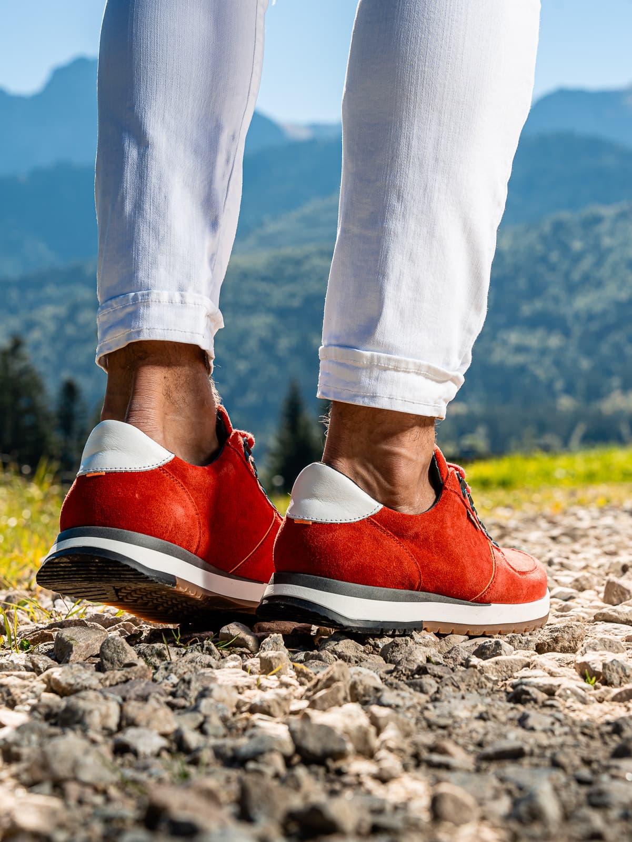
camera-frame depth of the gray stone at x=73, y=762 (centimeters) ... 79.6
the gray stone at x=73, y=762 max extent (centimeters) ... 5.3
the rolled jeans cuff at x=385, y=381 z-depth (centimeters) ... 100.8
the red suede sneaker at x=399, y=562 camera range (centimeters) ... 107.2
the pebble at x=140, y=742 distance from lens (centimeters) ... 84.3
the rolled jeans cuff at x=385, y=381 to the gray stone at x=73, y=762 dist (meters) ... 0.413
